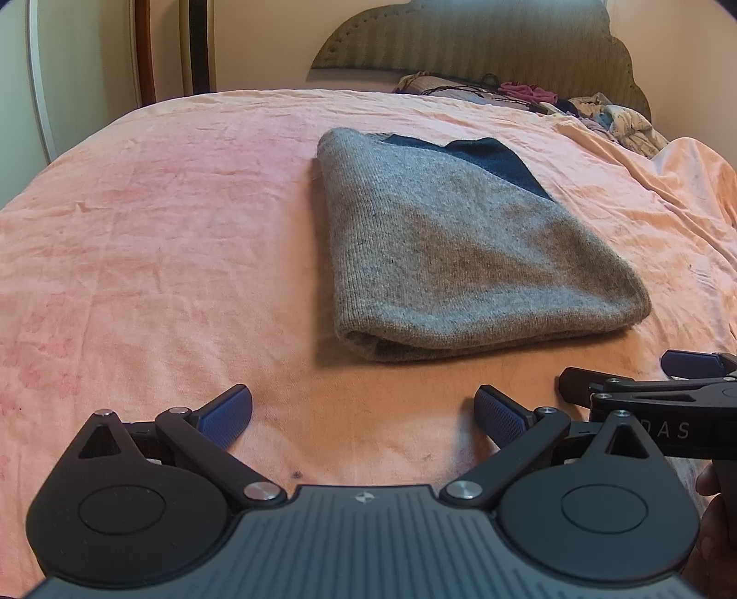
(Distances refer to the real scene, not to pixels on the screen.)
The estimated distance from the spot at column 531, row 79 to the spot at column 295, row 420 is 71.2 inches.
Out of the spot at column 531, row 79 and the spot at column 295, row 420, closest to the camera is the spot at column 295, row 420.
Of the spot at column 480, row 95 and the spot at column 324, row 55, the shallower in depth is the spot at column 480, row 95.
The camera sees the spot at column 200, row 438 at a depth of 3.0 inches.
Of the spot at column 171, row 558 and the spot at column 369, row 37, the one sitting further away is the spot at column 369, row 37.
